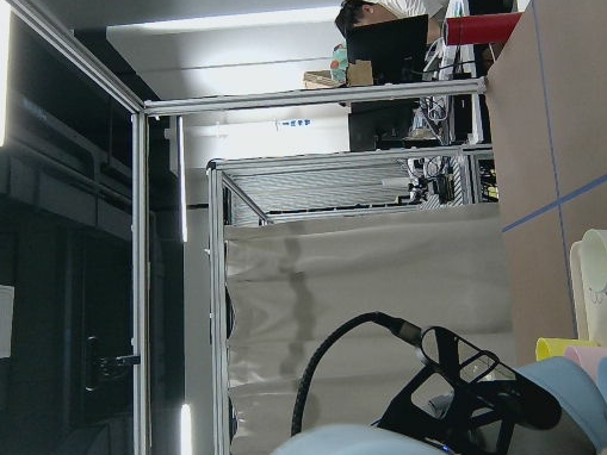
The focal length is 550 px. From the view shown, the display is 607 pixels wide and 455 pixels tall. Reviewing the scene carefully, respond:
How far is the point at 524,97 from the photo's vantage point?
112.1cm

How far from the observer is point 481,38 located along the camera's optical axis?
4.181 feet

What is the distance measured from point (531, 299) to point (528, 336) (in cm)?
9.0

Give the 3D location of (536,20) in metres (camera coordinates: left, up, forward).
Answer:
(-0.441, 0.393, 1.018)

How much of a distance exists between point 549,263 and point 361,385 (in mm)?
1042

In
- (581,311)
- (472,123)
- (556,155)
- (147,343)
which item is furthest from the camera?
(472,123)

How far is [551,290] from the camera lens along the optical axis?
104.0cm

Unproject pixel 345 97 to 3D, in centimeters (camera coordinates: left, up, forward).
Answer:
(-11.0, 34.4, 144.4)

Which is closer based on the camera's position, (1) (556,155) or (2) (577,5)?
(2) (577,5)

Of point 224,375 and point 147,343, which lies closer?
point 147,343

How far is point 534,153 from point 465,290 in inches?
36.68

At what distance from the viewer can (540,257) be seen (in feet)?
3.576

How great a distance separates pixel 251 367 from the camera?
6.520 ft

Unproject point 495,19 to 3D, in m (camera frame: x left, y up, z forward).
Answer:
(-0.447, 0.485, 1.256)

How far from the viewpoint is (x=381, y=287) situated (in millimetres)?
1964

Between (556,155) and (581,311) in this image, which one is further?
(556,155)

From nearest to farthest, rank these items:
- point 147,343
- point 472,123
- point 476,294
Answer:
point 147,343 → point 476,294 → point 472,123

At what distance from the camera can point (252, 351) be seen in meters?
1.995

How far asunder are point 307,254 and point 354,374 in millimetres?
458

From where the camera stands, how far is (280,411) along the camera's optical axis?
1.965 metres

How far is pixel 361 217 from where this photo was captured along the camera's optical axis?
6.554 ft

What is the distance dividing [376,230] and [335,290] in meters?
0.260

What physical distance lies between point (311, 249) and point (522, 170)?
3.192ft
